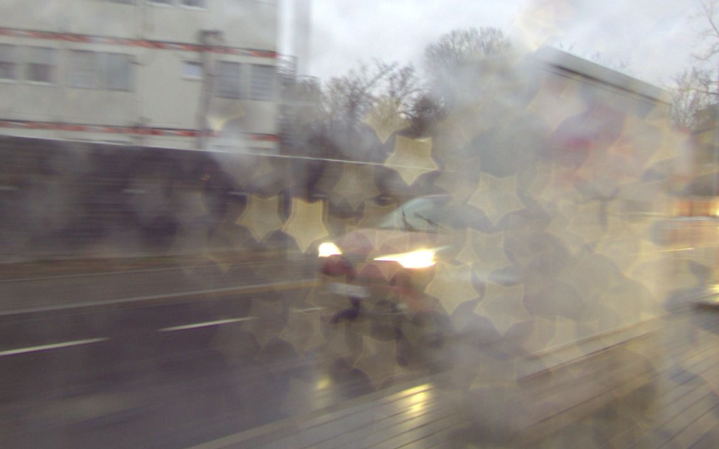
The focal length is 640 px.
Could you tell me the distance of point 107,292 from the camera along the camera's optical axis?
26.8ft

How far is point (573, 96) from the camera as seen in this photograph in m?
37.1

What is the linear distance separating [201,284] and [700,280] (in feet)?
20.0

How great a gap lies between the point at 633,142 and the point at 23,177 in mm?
8814

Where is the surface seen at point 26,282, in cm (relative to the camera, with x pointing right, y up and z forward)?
(-462, -79, 835)

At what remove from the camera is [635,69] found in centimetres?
659

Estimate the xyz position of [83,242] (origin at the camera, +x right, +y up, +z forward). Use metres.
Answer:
(-4.89, -0.33, 10.77)

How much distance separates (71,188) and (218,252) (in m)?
3.29

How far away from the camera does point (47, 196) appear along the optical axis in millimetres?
10247

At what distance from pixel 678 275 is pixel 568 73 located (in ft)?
112

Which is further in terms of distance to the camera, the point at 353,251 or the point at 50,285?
the point at 50,285

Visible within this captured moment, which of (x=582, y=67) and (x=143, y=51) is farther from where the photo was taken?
(x=582, y=67)

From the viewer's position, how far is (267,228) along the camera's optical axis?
14018 millimetres

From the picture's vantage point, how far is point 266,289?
9670 mm

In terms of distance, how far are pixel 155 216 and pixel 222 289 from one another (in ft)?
11.7

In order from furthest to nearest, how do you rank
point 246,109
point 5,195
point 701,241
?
1. point 246,109
2. point 5,195
3. point 701,241

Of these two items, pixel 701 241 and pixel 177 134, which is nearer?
pixel 701 241

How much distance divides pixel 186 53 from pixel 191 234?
1019 centimetres

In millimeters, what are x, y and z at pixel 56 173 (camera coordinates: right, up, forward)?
(-5212, 823, 10315)

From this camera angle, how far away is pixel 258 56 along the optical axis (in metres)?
21.6

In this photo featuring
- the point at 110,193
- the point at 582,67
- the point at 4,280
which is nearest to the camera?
the point at 4,280

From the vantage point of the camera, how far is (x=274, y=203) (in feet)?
46.5

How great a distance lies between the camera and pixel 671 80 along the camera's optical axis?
638cm
